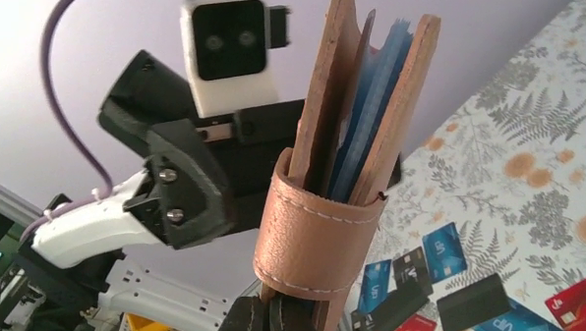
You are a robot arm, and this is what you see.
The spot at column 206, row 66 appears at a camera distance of 228mm.
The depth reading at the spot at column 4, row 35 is 638mm.
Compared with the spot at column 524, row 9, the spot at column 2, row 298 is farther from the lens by 130mm.
